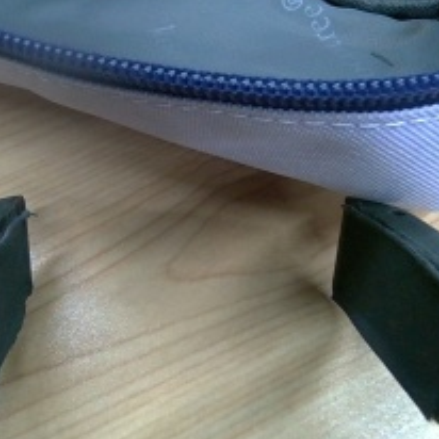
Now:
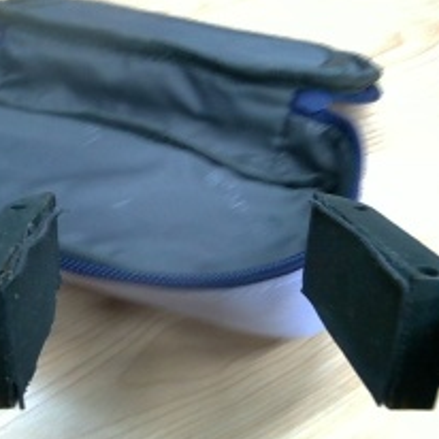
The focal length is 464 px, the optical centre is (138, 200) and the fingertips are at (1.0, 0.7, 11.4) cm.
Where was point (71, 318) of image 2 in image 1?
[99, 183]
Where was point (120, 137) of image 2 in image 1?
out of view
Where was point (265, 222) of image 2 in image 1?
[367, 61]
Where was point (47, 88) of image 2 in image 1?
out of view
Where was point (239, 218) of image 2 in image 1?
[330, 54]
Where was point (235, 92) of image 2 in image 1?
out of view
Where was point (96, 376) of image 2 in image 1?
[136, 262]
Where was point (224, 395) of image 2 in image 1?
[316, 294]
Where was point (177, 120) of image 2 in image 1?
out of view
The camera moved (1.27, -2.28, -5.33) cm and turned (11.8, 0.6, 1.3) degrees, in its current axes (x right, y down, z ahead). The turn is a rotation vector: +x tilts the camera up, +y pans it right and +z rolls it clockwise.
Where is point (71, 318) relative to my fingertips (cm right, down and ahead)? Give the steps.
Same point in image 1: (99, 183)
Lens distortion: small
Corrected for the turn = (99, 183) rotated by (-11.8, -0.6, -1.3) degrees = (94, 280)
Shift in y = 280 − 318 = -38 px
Pixels from centre = 280 − 200 = 80 px
Depth = (focal length × move down − pixels from centre × move ahead) ÷ shift = (464 × (-2.28) − 80 × (-5.33)) ÷ (-38) = (-1057.92 − (-426.4)) ÷ (-38) = -631.52 ÷ (-38) = 16.6 cm
Right of the camera = (x − centre x) × depth ÷ focal length = (71 − 138) × 16.6 ÷ 464 = -2.4 cm
Down from the camera = (y − centre y) × depth ÷ focal length = (318 − 200) × 16.6 ÷ 464 = 4.2 cm
From the fingertips = (right, down, depth) − fingertips = (-2.4, 4.2, 16.6) − (1.0, 0.7, 11.4) = (-3.4, 3.5, 5.2) cm
Between the fingers? no
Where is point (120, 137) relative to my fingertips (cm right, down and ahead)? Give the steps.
Same point in image 1: out of view, so can't triangulate
Estimated depth ≈ 22.9 cm
Right of the camera = (x − centre x) × depth ÷ focal length = (120 − 138) × 22.9 ÷ 464 = -0.9 cm
Down from the camera = (y − centre y) × depth ÷ focal length = (137 − 200) × 22.9 ÷ 464 = -3.1 cm
From the fingertips = (right, down, depth) − fingertips = (-0.9, -3.1, 22.9) − (1.0, 0.7, 11.4) = (-1.9, -3.8, 11.5) cm
Between the fingers? no
